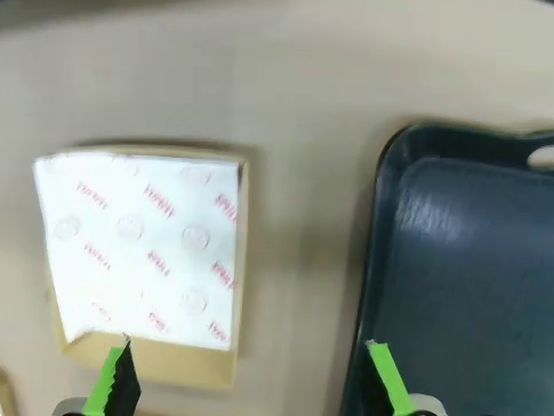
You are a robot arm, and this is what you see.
Looking at the empty lined box, how wide is it? A rough figure will do. Say it as you would aloud. one hundred thirty-two millimetres
How far apart, point to point, are the empty lined box at (146, 249) and the large black tray at (490, 298)? A rough figure will do. Say it as you would aloud. two hundred thirty-six millimetres
